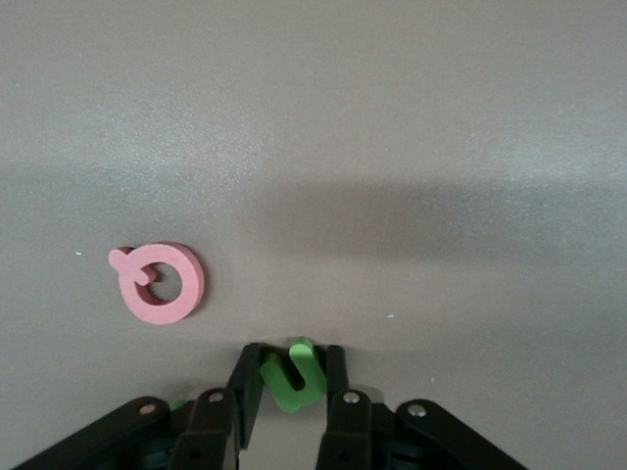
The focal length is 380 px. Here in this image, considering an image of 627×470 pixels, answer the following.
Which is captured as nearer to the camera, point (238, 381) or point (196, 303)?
point (238, 381)

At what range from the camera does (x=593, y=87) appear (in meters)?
0.142

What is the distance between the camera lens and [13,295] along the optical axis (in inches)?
6.29

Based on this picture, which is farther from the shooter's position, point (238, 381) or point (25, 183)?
point (25, 183)

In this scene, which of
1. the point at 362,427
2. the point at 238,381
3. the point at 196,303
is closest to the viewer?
the point at 362,427

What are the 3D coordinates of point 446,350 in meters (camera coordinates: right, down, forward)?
(0.054, 0.046, 0.157)

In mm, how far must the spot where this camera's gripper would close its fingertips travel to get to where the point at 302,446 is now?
29

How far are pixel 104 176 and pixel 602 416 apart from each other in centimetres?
22.9

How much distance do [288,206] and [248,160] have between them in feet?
0.079

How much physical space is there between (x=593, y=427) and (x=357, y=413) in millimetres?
120

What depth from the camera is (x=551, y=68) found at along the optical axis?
142 millimetres

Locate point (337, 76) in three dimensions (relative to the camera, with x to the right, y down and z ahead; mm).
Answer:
(8, -62, 145)

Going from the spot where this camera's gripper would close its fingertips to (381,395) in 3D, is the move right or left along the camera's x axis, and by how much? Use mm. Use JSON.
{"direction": "right", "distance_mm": 38}

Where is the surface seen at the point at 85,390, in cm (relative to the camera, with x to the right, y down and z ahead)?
(-10.1, 6.6, 16.4)

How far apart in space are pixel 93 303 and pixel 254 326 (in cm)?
6.9

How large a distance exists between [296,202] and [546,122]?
10.1 centimetres

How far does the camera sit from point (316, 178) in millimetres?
150

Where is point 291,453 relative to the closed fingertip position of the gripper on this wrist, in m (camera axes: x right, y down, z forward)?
(-0.001, 0.032, 0.001)

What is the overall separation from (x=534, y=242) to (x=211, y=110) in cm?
13.8

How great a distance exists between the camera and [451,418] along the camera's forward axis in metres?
0.107

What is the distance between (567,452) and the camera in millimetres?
161

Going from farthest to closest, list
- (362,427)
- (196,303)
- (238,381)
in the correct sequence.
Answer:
(196,303)
(238,381)
(362,427)

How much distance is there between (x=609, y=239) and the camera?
14.9cm

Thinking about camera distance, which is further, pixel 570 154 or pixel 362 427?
pixel 570 154

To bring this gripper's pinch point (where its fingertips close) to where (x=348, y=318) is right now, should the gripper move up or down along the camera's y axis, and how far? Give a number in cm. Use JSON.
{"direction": "up", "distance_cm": 2.9}

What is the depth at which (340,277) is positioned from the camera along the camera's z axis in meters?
0.154

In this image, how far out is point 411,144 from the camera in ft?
0.482
